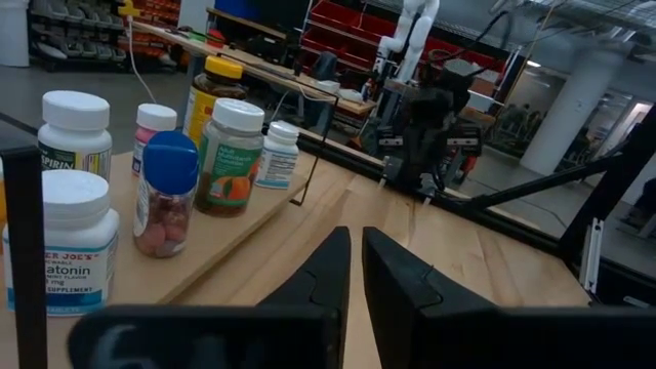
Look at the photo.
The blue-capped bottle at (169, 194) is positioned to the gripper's left.
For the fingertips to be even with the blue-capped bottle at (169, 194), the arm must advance 133 mm.
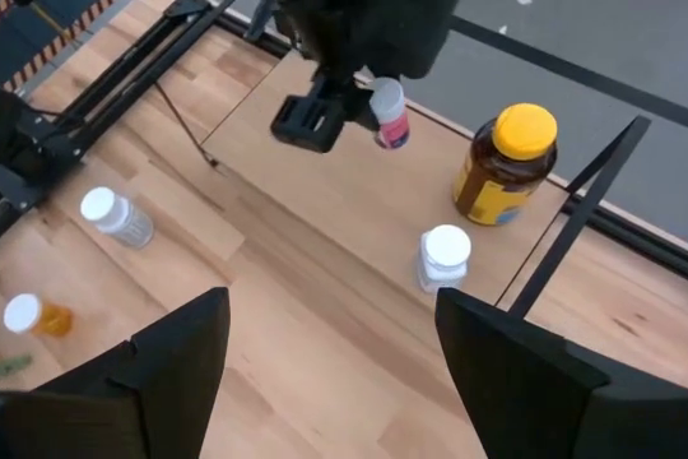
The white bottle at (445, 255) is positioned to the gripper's right.
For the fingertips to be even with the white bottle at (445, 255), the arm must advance 238 mm.
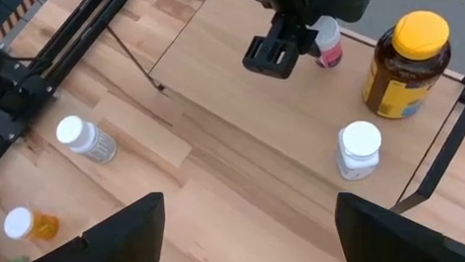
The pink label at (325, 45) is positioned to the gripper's right.
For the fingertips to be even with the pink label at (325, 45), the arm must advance 348 mm.
